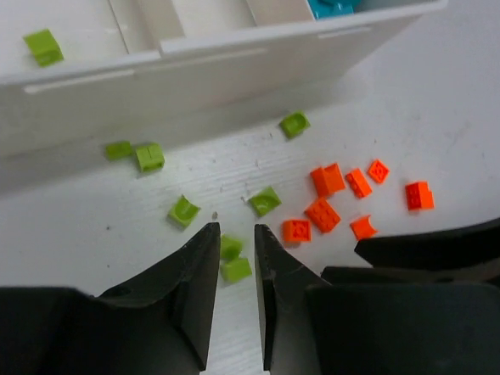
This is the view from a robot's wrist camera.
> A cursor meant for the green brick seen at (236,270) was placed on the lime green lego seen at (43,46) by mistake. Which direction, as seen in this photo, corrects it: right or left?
right
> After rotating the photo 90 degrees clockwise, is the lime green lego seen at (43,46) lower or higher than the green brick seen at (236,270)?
higher
